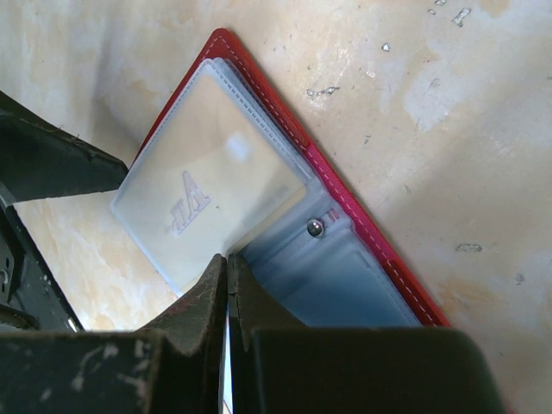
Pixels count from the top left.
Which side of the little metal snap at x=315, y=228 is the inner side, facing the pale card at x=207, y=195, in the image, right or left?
Left
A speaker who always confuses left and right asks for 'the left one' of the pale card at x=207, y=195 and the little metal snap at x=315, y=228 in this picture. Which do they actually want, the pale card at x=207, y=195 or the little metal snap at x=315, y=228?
The little metal snap
